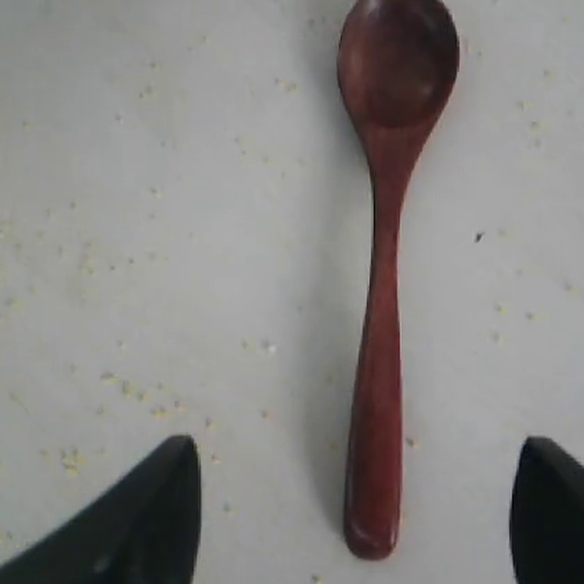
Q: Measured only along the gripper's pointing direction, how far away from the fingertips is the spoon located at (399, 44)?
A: 137 mm
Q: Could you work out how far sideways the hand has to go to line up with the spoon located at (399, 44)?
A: right 14 mm
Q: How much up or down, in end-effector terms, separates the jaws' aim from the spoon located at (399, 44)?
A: up 73 mm
